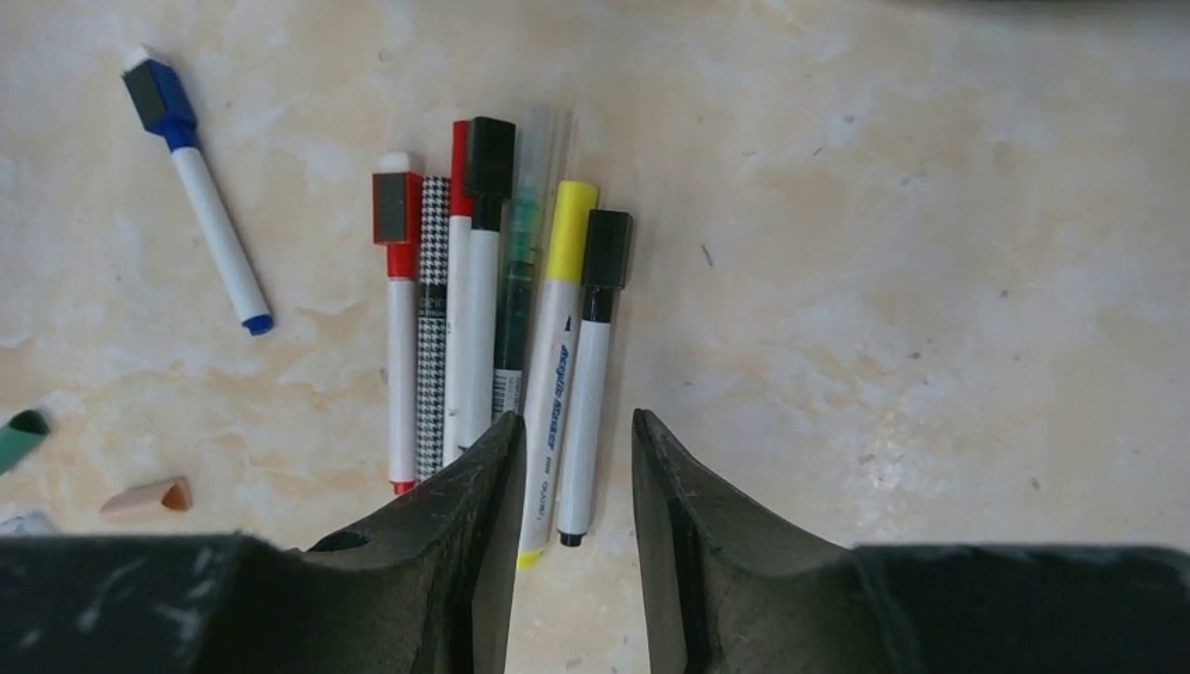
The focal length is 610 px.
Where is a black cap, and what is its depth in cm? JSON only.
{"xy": [609, 223], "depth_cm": 18.1}
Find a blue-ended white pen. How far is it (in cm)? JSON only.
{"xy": [150, 77], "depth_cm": 21.0}
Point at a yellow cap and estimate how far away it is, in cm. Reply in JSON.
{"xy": [576, 193], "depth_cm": 18.4}
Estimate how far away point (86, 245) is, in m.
0.234
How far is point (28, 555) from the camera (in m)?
0.033
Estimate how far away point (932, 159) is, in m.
0.172
